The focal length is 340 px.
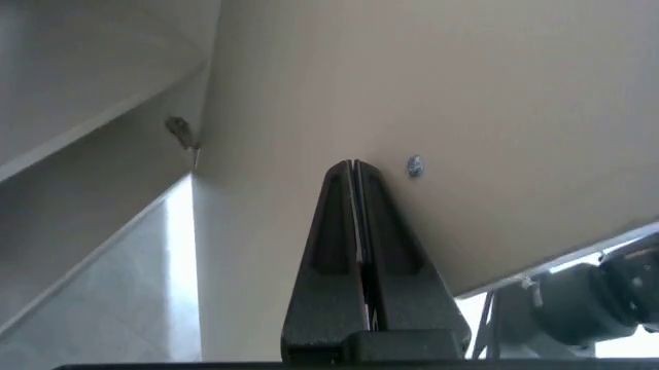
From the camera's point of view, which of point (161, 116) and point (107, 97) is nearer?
point (107, 97)

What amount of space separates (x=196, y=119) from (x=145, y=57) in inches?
5.92

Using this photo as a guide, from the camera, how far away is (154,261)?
2.210 feet

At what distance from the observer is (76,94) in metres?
0.359

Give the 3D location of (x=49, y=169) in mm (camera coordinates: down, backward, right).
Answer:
(-33, -555, -466)

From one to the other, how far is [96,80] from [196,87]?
0.149m

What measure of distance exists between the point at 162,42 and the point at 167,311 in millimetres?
485

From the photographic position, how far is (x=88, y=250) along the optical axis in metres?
0.535

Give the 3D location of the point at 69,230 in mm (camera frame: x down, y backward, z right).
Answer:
(68, -533, -415)

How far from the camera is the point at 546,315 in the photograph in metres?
0.396

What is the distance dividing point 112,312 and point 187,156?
315 millimetres

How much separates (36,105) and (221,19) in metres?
0.231

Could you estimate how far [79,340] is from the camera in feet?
1.842

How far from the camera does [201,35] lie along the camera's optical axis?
0.448m

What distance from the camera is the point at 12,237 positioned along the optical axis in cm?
49.2

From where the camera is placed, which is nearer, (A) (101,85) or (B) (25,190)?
(A) (101,85)

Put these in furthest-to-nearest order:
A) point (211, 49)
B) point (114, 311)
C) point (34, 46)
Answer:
point (114, 311) → point (211, 49) → point (34, 46)

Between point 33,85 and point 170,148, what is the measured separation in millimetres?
295

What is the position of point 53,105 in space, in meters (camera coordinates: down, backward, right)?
(-0.087, -0.343, -0.284)

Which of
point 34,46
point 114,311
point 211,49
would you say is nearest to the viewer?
point 34,46

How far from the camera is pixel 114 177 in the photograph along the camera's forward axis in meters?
0.600

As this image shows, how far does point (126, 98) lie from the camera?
383 millimetres
